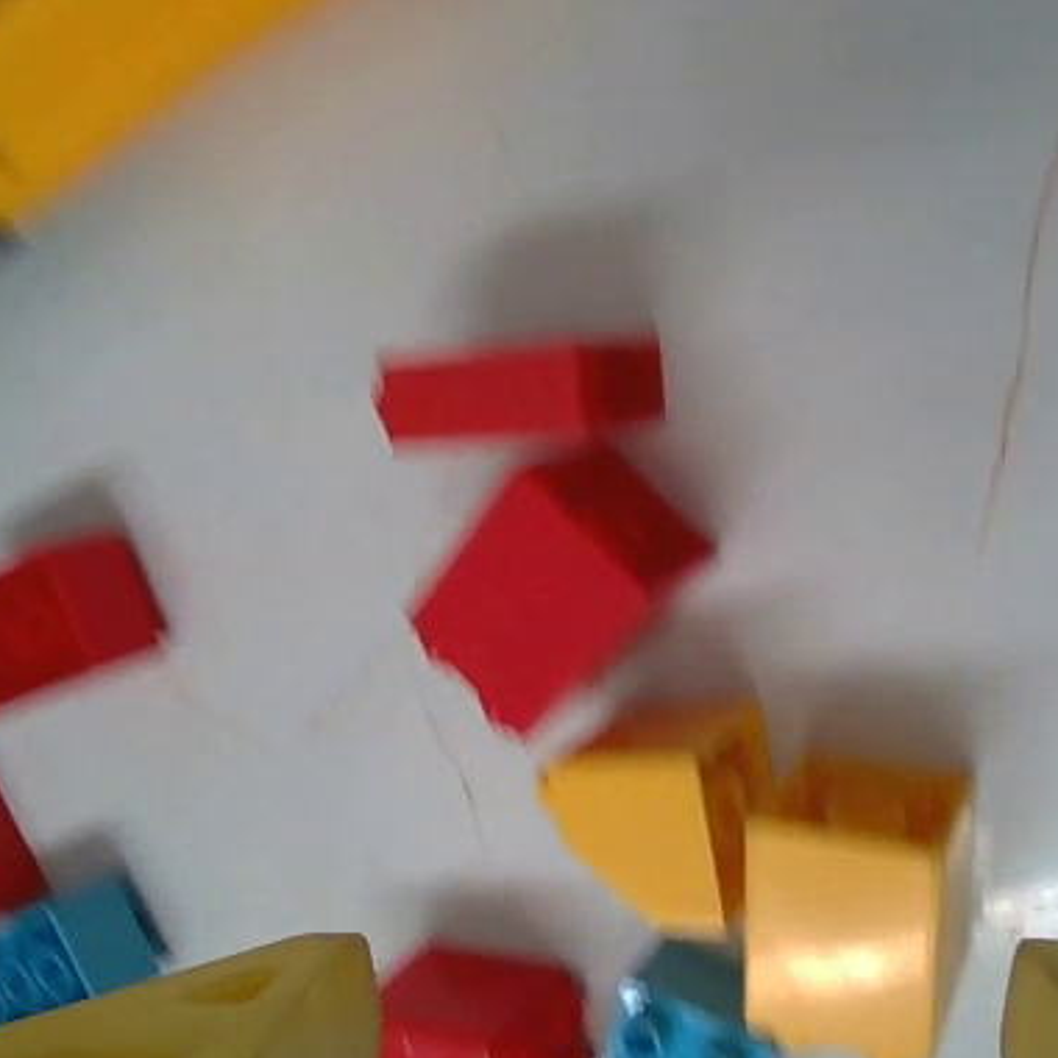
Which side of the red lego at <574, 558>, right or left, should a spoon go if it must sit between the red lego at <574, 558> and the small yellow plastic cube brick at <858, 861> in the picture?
right

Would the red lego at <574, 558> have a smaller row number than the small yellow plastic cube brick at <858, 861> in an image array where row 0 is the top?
yes

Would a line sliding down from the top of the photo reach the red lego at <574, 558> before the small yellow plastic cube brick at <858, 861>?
yes

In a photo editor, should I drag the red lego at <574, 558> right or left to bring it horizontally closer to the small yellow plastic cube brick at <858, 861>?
right

